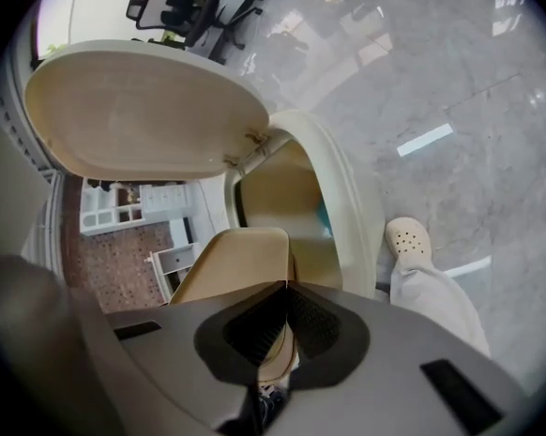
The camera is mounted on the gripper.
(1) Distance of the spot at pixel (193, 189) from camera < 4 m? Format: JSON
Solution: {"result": true}
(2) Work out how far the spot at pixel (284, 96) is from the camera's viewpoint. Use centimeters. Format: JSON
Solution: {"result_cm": 55.3}
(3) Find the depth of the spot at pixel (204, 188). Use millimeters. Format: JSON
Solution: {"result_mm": 1489}
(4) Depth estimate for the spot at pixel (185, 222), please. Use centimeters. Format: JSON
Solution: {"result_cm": 223.8}
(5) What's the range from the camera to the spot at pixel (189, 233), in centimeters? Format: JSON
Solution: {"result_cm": 222.6}
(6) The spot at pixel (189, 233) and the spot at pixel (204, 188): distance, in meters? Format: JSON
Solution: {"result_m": 1.141}
